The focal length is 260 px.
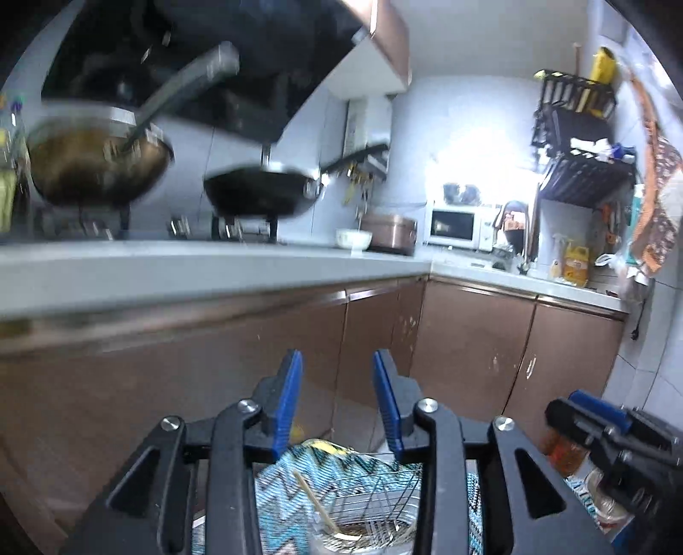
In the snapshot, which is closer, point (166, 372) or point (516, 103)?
point (166, 372)

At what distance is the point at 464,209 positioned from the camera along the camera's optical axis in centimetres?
133.3

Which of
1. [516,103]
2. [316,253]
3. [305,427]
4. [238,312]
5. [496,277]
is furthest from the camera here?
[516,103]

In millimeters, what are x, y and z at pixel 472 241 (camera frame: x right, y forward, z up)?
(752, 1317, 255)

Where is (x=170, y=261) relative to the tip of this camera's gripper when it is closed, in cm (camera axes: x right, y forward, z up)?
(-14.4, 6.3, 5.7)

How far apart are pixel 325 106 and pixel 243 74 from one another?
680 mm

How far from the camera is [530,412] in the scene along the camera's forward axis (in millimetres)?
751

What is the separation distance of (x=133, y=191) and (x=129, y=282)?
29.0 cm

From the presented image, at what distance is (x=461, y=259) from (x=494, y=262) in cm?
20.0

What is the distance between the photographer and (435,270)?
0.963 metres

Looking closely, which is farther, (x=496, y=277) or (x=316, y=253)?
(x=496, y=277)

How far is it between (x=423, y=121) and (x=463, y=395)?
1.630 metres

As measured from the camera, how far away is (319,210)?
1261 mm

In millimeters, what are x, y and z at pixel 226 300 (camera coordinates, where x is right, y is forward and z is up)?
(-117, 260, -14)

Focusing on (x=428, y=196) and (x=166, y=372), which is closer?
(x=166, y=372)

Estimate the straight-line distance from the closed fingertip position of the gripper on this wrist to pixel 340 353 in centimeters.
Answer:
37.7

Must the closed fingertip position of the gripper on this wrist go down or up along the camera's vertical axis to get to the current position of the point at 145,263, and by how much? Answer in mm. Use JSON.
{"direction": "up", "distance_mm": 54}

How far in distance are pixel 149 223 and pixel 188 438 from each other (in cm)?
77.5

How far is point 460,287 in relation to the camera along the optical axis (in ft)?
2.995

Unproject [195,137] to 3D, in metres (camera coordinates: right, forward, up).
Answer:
(-0.459, 0.651, 0.483)

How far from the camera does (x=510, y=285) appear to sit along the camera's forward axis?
80.3 centimetres

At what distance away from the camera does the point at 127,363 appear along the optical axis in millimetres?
169

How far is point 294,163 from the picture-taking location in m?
1.059

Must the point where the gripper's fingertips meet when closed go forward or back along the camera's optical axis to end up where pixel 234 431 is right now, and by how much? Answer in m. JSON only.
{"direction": "back", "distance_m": 0.063}

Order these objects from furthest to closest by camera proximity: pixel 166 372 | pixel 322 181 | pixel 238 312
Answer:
pixel 322 181 → pixel 238 312 → pixel 166 372

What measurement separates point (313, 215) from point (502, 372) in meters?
1.085

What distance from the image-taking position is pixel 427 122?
1415 millimetres
